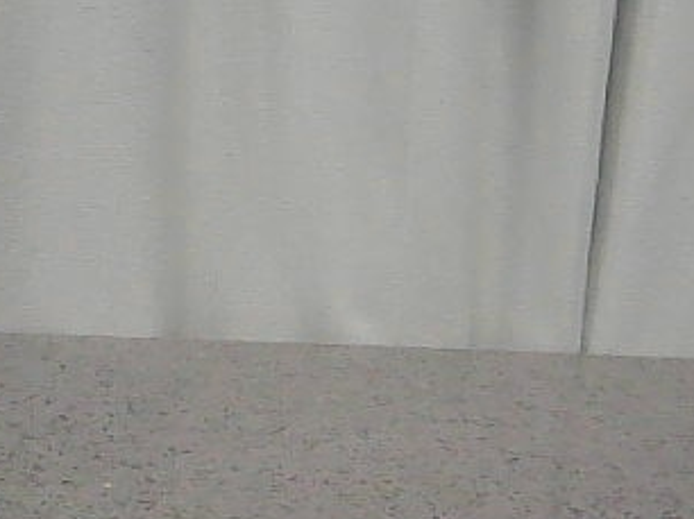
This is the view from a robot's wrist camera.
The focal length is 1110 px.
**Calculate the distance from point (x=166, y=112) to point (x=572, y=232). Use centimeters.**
Approximately 24.7 centimeters.

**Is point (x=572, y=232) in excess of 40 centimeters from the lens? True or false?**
True

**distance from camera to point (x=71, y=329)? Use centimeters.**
Roughly 63.7 centimeters.

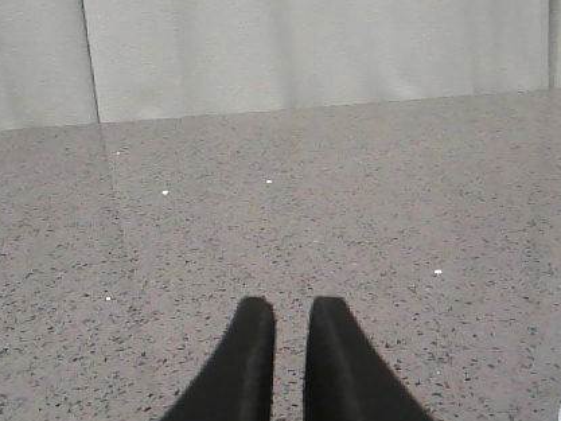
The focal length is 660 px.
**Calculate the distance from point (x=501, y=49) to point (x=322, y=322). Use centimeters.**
Approximately 58.7 centimeters.

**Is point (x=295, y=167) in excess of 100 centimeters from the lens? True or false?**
False

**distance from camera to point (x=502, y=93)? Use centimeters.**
Roughly 62.0 centimeters.

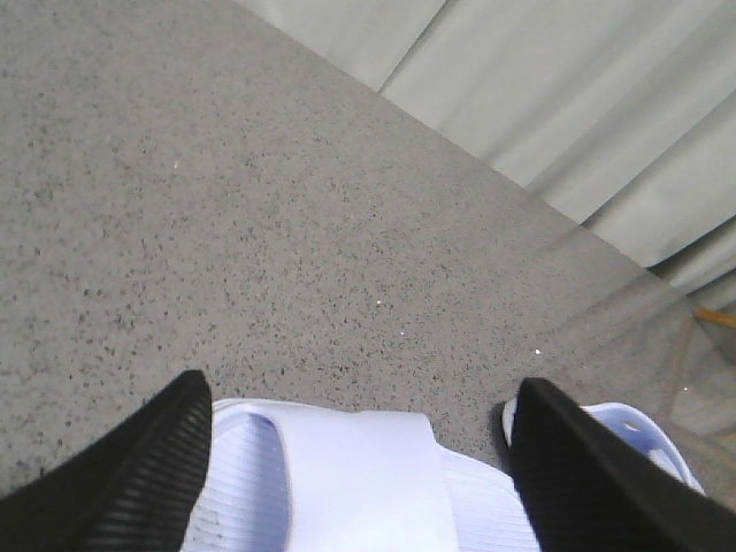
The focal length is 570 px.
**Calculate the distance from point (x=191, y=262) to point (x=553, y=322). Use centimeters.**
Approximately 39.1 centimeters.

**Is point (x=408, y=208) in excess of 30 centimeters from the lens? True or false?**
True

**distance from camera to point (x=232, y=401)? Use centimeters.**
Roughly 25.8 centimeters.

